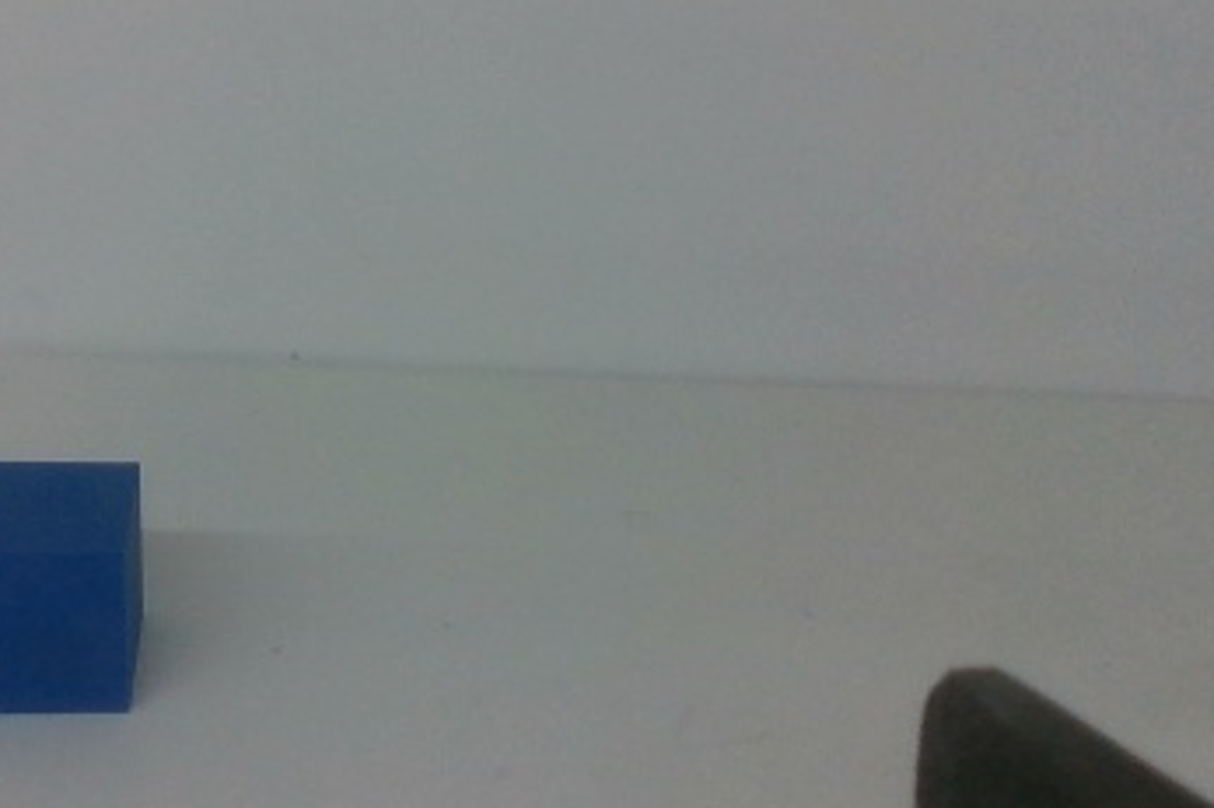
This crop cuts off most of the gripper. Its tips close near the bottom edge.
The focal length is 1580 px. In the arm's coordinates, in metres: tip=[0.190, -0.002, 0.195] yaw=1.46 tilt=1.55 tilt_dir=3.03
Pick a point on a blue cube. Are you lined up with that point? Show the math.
Blue cube: pixel (36, 585)
Going straight down, the gripper lands: below the image
Error right in the image ≈ -0.094 m
Error up in the image ≈ 0.269 m
Image right, in the arm's axes = (cos(yaw), sin(yaw)) = (cos(1.46), sin(1.46)) = (0.111, 0.994)
Image up, in the arm's axes = (-sin(yaw), cos(yaw)) = (-0.994, 0.111)
Move = error right · image right + error up · image up = -0.094 · (0.111, 0.994) + 0.269 · (-0.994, 0.111) = (-0.278, -0.064) m
Target = tip + move = (0.190, -0.002) + (-0.278, -0.064) = (-0.088, -0.066) m
Distance to move = √((-0.278)² + (-0.064)²) = 0.285 m
Lined up (within 0.02 m)? 0.285 ≥ 0.02, so no
